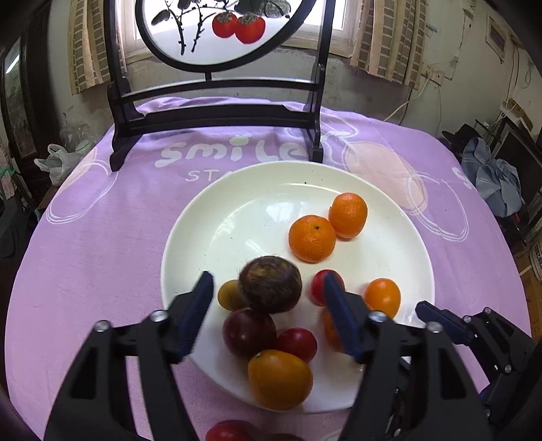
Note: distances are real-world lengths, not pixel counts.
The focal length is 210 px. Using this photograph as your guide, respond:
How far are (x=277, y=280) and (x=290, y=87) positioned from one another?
0.28 meters

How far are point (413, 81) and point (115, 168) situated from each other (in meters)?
1.05

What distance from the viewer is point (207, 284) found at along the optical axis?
10.2 centimetres

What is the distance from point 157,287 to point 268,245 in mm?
118

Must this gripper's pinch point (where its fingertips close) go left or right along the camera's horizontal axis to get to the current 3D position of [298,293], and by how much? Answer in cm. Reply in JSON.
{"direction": "right", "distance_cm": 2.1}

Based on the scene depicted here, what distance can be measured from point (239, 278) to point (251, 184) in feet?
0.42

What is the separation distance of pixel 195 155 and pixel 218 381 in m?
0.29

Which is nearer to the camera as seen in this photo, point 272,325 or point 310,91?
point 272,325

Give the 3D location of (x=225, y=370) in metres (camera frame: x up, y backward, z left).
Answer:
(-0.102, -0.116, 0.029)

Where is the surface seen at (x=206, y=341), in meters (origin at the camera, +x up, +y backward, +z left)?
(-0.090, -0.136, 0.047)

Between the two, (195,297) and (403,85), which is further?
(403,85)

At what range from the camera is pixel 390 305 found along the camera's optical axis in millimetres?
140

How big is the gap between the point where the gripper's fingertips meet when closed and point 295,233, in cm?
6.4

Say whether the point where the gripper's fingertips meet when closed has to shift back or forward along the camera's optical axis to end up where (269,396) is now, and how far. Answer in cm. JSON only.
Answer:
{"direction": "back", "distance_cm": 4.3}

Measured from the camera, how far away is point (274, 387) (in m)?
0.09

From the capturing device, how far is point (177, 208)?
22.9cm

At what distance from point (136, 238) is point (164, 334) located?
174mm

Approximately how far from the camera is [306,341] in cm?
12.7

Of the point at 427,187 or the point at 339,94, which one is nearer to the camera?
the point at 427,187

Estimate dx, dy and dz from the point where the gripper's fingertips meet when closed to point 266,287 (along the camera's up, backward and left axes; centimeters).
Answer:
(-0.5, 0.4, 0.1)

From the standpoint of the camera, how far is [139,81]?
2.251 feet

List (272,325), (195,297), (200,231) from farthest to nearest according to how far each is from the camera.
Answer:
(200,231)
(272,325)
(195,297)

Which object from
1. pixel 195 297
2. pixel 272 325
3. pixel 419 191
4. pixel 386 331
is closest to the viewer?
pixel 386 331

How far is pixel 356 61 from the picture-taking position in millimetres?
590

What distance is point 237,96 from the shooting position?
32.67 inches

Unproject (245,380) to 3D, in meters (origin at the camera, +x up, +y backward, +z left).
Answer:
(-0.107, -0.112, 0.016)

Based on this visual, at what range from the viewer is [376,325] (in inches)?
2.68
